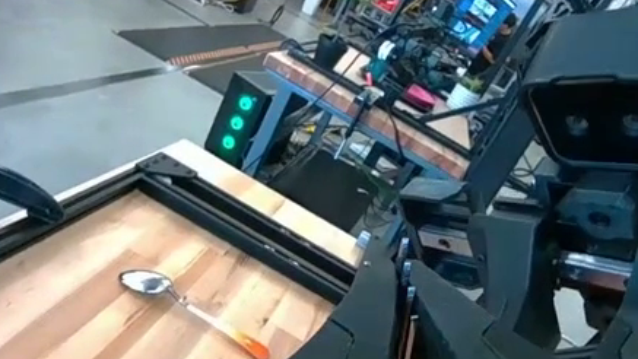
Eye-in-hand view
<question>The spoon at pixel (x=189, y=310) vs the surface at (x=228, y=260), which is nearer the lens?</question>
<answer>spoon at pixel (x=189, y=310)</answer>
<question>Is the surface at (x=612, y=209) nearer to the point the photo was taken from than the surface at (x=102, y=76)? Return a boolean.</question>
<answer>true</answer>
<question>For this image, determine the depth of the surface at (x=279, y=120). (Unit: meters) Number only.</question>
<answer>1.65</answer>
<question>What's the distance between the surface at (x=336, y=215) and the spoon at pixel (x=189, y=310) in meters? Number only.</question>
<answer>1.72</answer>
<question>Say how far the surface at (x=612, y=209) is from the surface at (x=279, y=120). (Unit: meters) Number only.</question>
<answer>1.53</answer>
